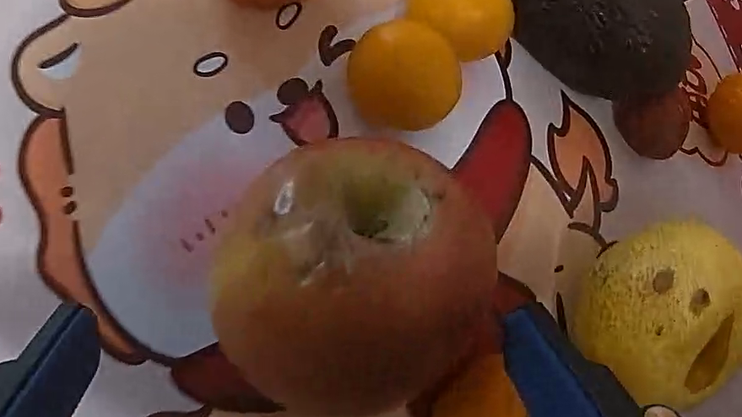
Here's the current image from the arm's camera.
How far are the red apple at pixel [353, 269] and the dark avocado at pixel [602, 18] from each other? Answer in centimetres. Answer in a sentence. The Euclidean distance from the red apple at pixel [353, 269] to the dark avocado at pixel [602, 18] measures 12.3 centimetres.
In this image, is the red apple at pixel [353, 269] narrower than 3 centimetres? No
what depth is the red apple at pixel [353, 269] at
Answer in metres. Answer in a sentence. The distance between the lens and the red apple at pixel [353, 269] is 0.096 metres.
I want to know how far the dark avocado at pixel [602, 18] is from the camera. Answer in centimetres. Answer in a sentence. The estimated depth of the dark avocado at pixel [602, 18] from the camera is 14.5 centimetres.
